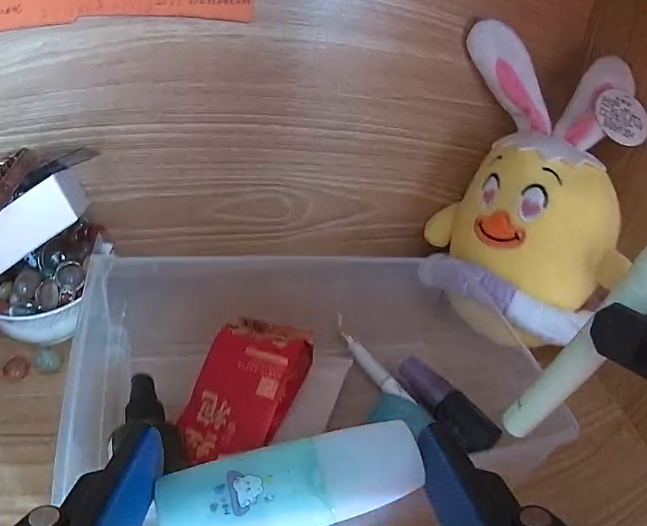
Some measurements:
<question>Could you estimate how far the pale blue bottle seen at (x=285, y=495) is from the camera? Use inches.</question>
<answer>3.8</answer>
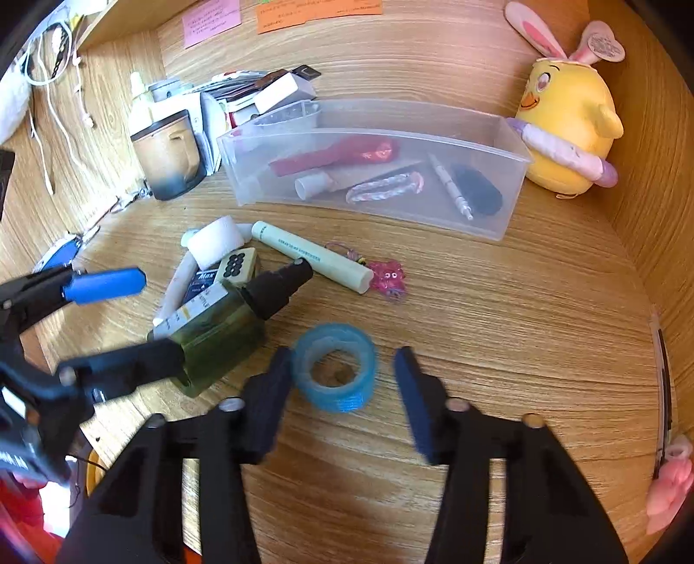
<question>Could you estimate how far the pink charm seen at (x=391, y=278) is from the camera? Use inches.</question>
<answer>6.2</answer>
